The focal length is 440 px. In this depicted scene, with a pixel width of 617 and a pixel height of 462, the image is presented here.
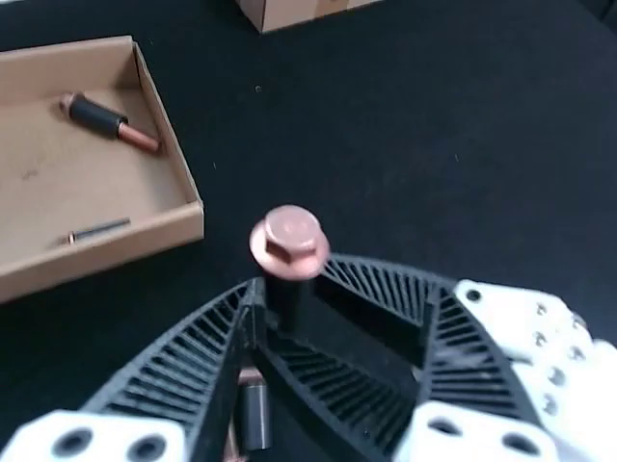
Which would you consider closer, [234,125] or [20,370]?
[20,370]

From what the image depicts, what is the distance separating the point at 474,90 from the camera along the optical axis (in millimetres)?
432

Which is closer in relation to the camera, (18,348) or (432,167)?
(18,348)

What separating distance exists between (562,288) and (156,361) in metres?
0.351

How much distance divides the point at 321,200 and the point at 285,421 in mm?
154

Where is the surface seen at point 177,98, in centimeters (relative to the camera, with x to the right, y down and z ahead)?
(-9.4, -9.7, 34.3)

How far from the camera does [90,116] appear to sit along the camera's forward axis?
0.299 meters

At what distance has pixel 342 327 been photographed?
11.40 inches

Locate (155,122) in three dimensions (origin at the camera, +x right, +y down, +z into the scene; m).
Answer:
(-0.105, -0.074, 0.321)

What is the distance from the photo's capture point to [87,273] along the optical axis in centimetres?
26.8

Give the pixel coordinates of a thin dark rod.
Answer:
[97, 230]

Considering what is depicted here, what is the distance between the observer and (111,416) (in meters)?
0.073

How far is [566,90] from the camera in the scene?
1.527ft

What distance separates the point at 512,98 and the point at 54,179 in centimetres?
41.4

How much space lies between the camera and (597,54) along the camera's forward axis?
511 mm

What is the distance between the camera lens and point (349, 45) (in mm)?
420

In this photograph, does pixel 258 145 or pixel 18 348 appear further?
pixel 258 145

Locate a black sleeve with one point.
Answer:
(281, 294)

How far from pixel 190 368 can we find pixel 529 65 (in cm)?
50.9
